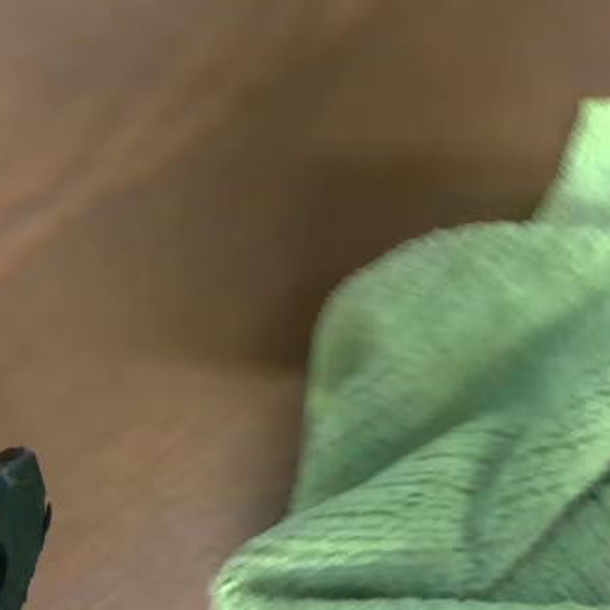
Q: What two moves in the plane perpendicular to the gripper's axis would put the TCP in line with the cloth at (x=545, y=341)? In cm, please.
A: 6.3 cm to the right; 2.0 cm down.
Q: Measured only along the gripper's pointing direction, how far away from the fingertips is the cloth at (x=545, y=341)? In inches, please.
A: 3.2 in.
